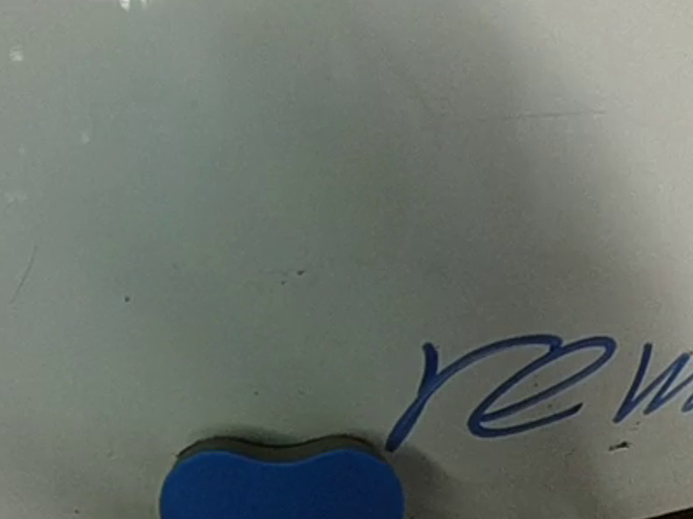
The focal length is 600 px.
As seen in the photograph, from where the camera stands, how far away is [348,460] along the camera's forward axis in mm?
87

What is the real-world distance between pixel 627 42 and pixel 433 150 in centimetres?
3.4

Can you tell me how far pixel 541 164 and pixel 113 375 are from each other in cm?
7.3

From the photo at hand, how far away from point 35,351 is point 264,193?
45 mm

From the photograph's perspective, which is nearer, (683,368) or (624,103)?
(624,103)

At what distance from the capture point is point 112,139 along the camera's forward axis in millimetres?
73

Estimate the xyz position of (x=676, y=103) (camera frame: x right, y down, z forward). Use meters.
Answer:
(0.052, -0.024, 0.082)

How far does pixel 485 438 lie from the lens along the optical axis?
0.344ft

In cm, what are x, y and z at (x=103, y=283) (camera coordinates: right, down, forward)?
(-3.5, 0.4, 8.2)

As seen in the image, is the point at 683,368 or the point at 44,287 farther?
the point at 683,368

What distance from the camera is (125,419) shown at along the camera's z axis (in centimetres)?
9.3

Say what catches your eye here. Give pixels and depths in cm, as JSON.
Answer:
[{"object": "eraser", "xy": [282, 511], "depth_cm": 8.4}, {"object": "whiteboard", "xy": [261, 111], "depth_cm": 7.5}]

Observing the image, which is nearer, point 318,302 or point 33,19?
point 33,19

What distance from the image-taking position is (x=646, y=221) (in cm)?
9.0

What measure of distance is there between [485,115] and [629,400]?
0.07 metres

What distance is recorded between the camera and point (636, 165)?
86 millimetres

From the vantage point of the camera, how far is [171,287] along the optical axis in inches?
3.28

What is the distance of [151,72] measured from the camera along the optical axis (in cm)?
7.0
